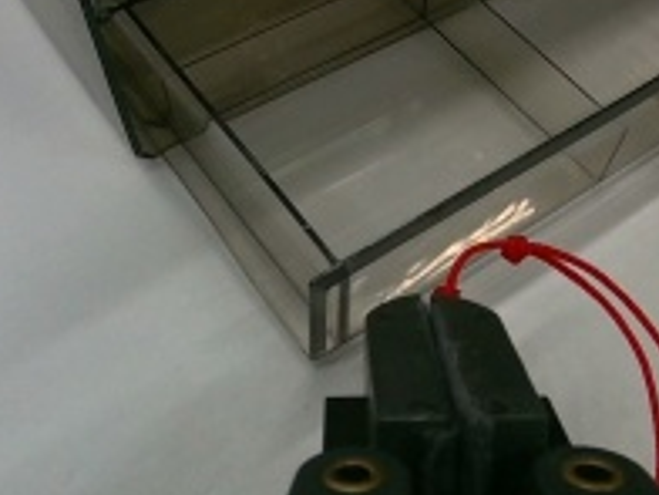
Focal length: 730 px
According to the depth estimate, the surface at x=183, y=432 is 13.6 centimetres from the camera.
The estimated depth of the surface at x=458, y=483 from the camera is 7.5 centimetres.
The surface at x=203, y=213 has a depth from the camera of 16.6 centimetres.
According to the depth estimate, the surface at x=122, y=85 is 15.6 centimetres from the camera.
